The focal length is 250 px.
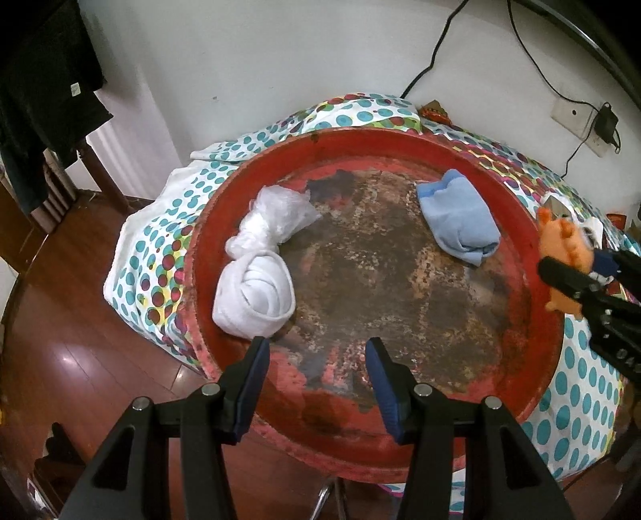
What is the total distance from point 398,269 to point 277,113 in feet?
1.595

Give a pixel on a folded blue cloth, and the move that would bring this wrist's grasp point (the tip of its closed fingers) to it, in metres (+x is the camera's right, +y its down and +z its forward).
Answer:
(461,220), offset (0.122, -0.081, 0.046)

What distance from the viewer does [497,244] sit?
0.168 meters

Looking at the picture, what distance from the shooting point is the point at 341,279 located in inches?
7.51

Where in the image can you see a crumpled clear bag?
(281, 216)

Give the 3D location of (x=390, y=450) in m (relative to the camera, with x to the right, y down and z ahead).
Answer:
(0.047, 0.110, 0.122)

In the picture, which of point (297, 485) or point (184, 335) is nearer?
point (184, 335)

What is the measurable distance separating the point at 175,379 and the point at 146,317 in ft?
1.781

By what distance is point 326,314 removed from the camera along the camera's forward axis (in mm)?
177

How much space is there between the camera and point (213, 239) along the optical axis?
187 mm

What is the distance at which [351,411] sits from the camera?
0.142 meters

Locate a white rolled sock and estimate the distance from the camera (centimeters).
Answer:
(254, 298), 13.5 centimeters

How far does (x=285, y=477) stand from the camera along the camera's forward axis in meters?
0.569

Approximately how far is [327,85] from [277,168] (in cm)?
30.4

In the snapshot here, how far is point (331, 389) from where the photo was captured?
0.491ft

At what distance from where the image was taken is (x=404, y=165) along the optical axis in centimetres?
26.3

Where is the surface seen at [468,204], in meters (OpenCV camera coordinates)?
(0.135, -0.064, 0.181)

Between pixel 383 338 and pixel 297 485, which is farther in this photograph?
pixel 297 485

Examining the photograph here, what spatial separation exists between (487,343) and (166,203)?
598 millimetres

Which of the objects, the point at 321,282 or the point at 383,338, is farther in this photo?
the point at 321,282
